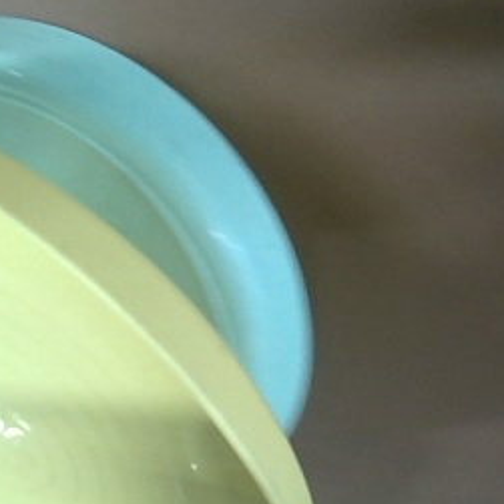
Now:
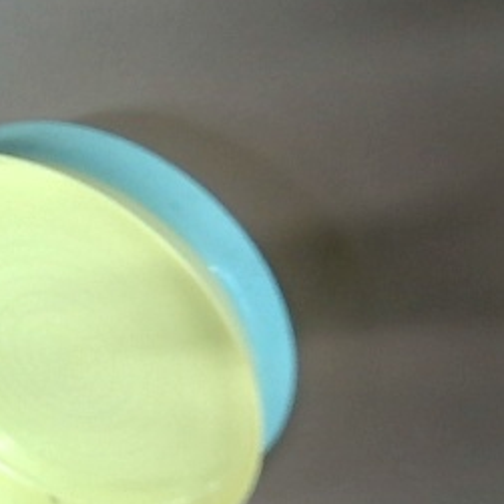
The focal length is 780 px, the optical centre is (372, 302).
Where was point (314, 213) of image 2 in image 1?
[358, 176]
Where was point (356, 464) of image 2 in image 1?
[374, 498]
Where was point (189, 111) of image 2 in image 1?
[208, 23]
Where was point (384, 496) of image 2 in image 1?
out of view
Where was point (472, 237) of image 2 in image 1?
out of view
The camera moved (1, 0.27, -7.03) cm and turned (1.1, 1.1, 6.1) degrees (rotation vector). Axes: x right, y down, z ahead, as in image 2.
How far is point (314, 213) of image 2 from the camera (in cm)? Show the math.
Same point in image 1: (358, 176)
Lens distortion: small
Corrected for the turn = (358, 176) rotated by (-1.1, -1.1, -6.1) degrees = (331, 194)
Shift in y = 194 - 213 = -19 px
Pixels from centre = 194 - 302 = -108 px
Depth = (focal length · move down - pixels from centre · move ahead) / shift = (780 · 0.27 - (-108) · (-7.03)) / (-19) = (210.6 - 759.24) / (-19) = -548.64 / (-19) = 28.9 cm
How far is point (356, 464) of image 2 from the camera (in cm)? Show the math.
Same point in image 1: (374, 498)
Lens distortion: small
Corrected for the turn = (374, 498) rotated by (-1.1, -1.1, -6.1) degrees = (381, 513)
Shift in y = 513 - 464 = 49 px
Pixels from centre = 513 - 302 = 211 px
Depth = (focal length · move down - pixels from centre · move ahead) / shift = (780 · 0.27 - 211 · (-7.03)) / 49 = (210.6 - (-1483.33)) / 49 = 1693.93 / 49 = 34.6 cm
